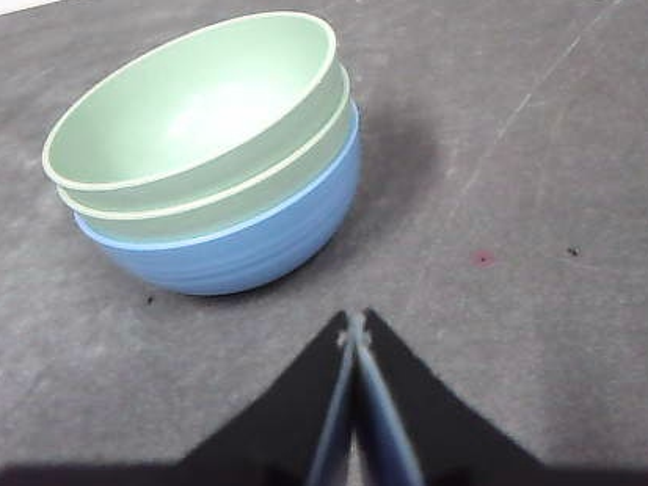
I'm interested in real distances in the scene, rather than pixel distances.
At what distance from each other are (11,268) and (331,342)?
0.335 metres

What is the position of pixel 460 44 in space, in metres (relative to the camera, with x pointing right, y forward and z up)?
(0.090, 0.457, 0.131)

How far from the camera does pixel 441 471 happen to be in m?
0.076

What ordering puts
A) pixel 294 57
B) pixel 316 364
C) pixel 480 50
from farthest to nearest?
pixel 480 50
pixel 294 57
pixel 316 364

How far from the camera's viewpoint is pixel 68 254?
396 millimetres

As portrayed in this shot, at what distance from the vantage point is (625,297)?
0.876 feet

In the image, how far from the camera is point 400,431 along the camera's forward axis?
0.088 meters

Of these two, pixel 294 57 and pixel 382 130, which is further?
pixel 382 130

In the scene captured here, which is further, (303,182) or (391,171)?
(391,171)

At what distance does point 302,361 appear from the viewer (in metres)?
0.109

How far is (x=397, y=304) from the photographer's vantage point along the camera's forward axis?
29.9cm

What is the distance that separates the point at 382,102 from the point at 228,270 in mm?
183

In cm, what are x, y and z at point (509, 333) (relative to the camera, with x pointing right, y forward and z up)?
(7.1, 27.1, -3.4)

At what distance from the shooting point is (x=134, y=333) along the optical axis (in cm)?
33.2

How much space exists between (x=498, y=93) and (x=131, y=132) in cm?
20.4

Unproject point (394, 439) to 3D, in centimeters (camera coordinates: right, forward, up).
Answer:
(0.9, 9.1, -2.5)

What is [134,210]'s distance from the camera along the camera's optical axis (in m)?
0.274

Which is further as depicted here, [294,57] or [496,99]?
[496,99]

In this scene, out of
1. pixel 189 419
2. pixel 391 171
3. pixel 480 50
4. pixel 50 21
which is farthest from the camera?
pixel 50 21

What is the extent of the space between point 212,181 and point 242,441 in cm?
18.6

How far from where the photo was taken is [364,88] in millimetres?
448

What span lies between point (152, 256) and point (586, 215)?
0.606 ft

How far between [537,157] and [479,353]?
124 mm
